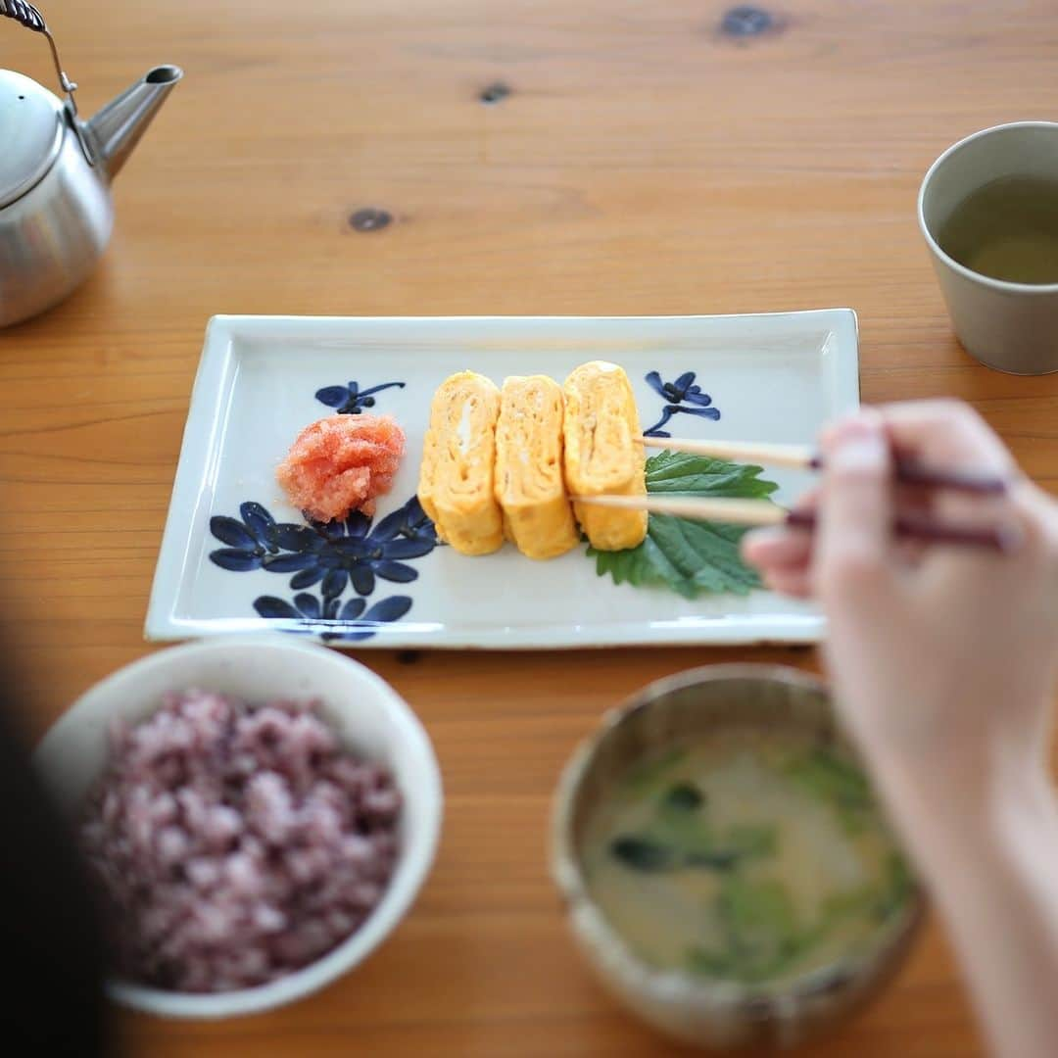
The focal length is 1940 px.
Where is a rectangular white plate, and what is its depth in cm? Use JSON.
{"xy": [453, 584], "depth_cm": 69.4}
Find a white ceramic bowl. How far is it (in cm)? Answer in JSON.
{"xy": [263, 683], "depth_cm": 62.1}
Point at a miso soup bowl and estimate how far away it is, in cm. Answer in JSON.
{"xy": [682, 988], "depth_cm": 51.1}
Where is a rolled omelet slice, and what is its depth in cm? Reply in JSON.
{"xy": [603, 453], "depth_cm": 69.5}
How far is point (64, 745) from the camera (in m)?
0.601
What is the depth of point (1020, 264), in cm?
74.2
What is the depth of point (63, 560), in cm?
72.8
